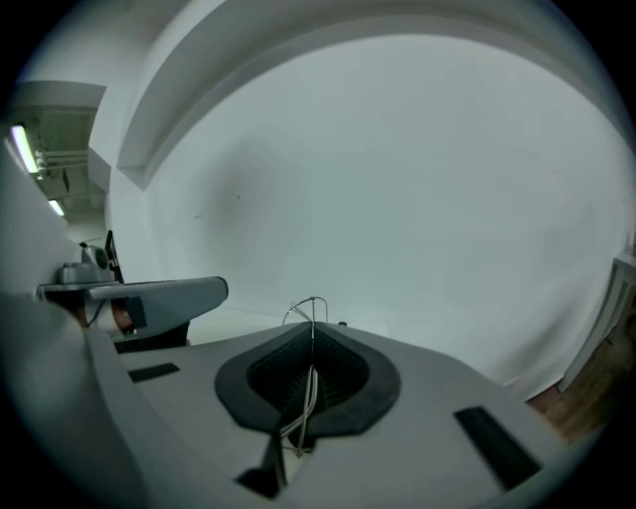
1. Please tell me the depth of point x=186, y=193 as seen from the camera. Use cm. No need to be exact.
I'd say 35 cm.
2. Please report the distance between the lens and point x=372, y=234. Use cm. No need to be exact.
Somewhere near 23 cm.
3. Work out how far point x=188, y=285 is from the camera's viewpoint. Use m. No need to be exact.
Roughly 0.09 m.
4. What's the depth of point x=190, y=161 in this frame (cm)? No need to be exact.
Looks like 32 cm.
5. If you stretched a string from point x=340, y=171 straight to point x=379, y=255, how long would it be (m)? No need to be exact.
Around 0.15 m.
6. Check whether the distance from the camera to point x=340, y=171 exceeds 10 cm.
Yes.
